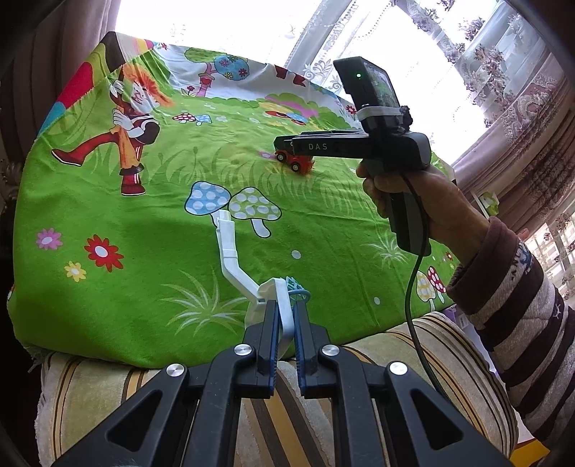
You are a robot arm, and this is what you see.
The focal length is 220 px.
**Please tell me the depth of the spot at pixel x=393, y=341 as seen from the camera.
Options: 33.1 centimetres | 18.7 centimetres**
18.7 centimetres

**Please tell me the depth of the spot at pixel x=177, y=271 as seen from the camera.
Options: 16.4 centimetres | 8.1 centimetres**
16.4 centimetres

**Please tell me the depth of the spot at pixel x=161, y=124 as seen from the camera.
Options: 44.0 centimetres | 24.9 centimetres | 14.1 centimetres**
24.9 centimetres

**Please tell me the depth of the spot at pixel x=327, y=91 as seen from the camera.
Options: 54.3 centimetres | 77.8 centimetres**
54.3 centimetres

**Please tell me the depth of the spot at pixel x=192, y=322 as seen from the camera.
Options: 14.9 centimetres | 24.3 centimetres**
14.9 centimetres

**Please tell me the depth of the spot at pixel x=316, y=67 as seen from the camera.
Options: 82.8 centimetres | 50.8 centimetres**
50.8 centimetres

